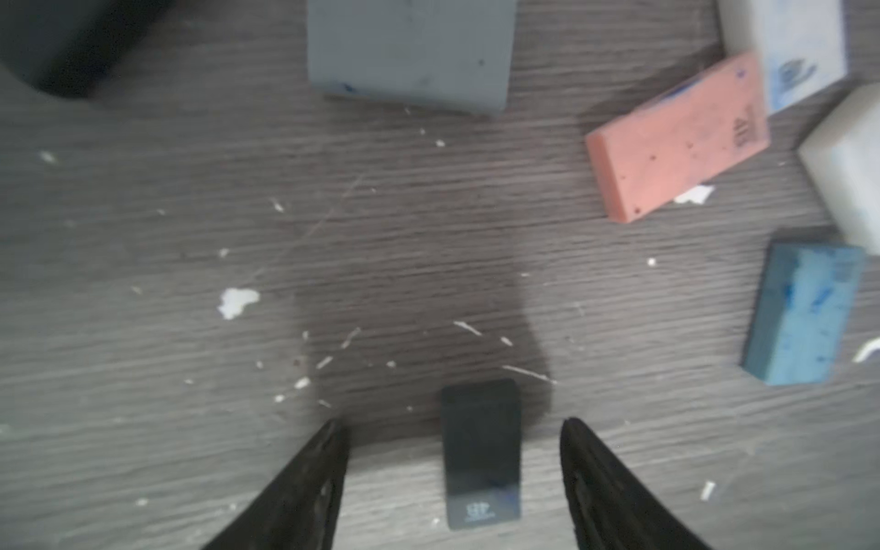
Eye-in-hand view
Input: I'm trying to aim at the blue eraser at (x=811, y=273) — tell me the sideways and up/down shift.
Output: Approximately 112 mm to the right and 43 mm up.
Input: how far ahead of the gripper tips is the white eraser at (x=795, y=31) along its axis
Output: I'd say 34 mm.
Input: Distance from the jaw tips to the blue eraser at (x=811, y=273) along the approach axis?
Output: Approx. 20 mm.
Input: Relative to the hand, does the white eraser at (x=795, y=31) fall on the left or right?
Output: Looks like right.
Input: In the image seen by the wrist camera, must the arm shift upward or downward to aim at the white eraser at (x=795, y=31)?
Output: Go up to aim at the white eraser at (x=795, y=31).
